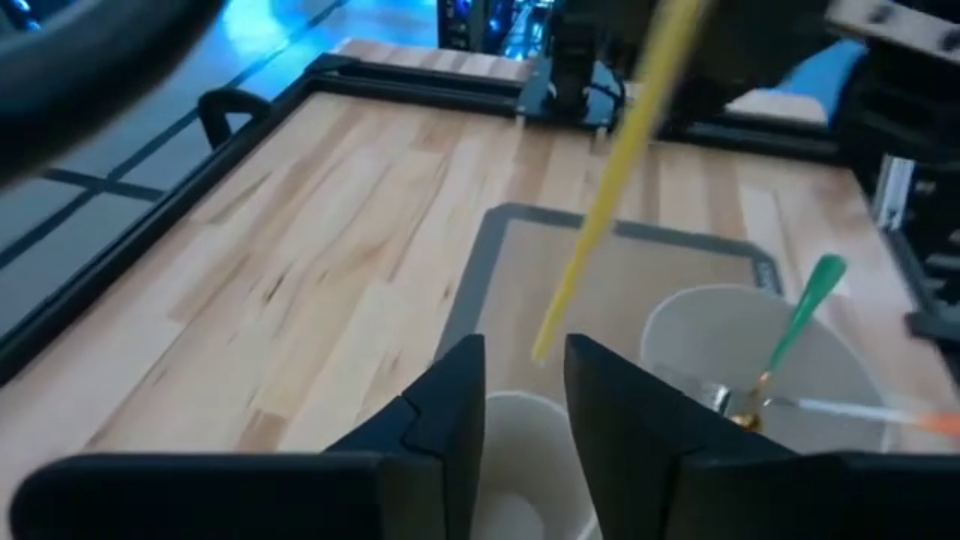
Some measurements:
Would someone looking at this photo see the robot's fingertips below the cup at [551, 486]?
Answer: No.
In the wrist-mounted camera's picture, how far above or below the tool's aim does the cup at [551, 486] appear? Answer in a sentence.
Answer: I'd say 14.6 cm down.
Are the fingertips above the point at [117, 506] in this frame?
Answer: Yes.
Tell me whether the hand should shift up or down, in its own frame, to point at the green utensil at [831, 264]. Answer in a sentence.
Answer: It's down in the gripper's frame.
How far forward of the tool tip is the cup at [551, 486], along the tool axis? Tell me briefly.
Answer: Still 11.5 cm.
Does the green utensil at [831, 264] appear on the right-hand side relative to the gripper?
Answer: Yes.
